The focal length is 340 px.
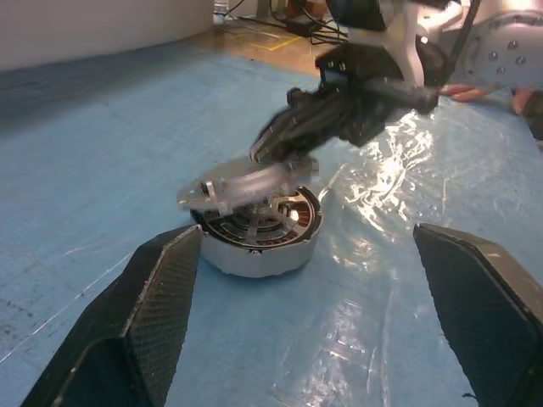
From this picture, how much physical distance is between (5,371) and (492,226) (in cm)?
35.9

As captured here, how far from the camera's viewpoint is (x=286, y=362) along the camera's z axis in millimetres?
175

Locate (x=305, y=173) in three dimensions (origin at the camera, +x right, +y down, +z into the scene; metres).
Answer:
(0.019, -0.019, 0.197)

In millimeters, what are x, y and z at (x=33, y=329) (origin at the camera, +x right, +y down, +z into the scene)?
(-129, 67, 178)

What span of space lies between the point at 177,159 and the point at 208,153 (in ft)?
0.106

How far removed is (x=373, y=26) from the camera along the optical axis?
192 millimetres

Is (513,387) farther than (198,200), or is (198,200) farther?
(198,200)

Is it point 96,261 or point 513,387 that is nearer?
point 513,387

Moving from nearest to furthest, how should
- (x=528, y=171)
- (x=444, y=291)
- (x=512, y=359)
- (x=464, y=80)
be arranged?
1. (x=512, y=359)
2. (x=444, y=291)
3. (x=464, y=80)
4. (x=528, y=171)

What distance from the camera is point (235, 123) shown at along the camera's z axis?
1.355 ft

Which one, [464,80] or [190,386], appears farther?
[464,80]

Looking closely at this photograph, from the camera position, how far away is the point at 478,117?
526mm

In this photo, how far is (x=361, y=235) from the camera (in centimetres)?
26.5

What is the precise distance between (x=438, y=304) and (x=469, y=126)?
1.602ft

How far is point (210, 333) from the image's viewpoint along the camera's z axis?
18.5 centimetres

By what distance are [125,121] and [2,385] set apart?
0.299m

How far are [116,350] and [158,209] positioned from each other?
0.719 ft

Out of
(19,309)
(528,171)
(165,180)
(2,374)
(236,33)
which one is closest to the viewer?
(2,374)

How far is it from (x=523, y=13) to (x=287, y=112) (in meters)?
0.175

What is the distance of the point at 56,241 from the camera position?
0.753 feet

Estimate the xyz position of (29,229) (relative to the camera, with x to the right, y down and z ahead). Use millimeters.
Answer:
(-175, 16, 236)

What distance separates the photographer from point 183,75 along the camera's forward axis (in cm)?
53.7

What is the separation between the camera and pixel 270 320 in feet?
0.637
